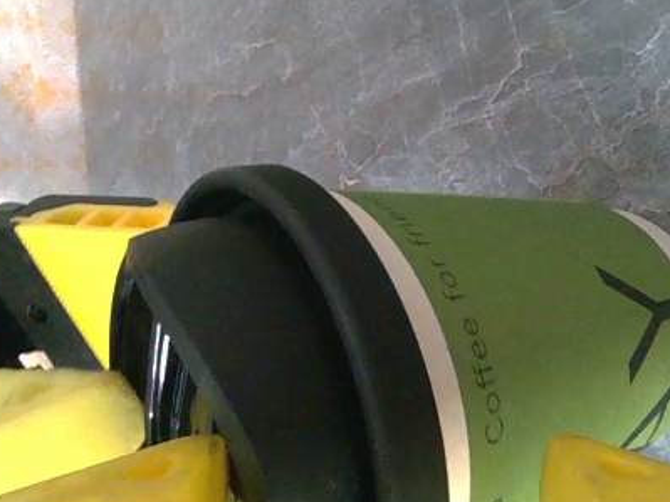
Guess how far point x=512, y=125 is from the lens. Tell me briefly.
From the viewpoint of this photo, point x=512, y=125 is 19.7 cm away.
As seen in the photo, which lies farther from the camera: point x=276, y=405 or point x=89, y=282? Tell me briefly.
Between point x=276, y=405 and point x=89, y=282, the more distant from the lens is point x=89, y=282.
Nearer to camera: point x=387, y=328, or point x=17, y=47? Tell me briefly.
Comparing point x=387, y=328 with point x=17, y=47, the nearer to the camera is point x=387, y=328.
Estimate the extra distance from the camera to point x=42, y=296 compared with point x=660, y=475. Tell me briefly.
The camera's distance to point x=42, y=296 is greater than its distance to point x=660, y=475 by 12.5 cm.
Not the pixel distance, the real one: how far is point x=512, y=125 from point x=387, y=328? Tell me briefly.
Measured in 3D, the distance from point x=512, y=125 to point x=387, y=328 is 13.1 cm.
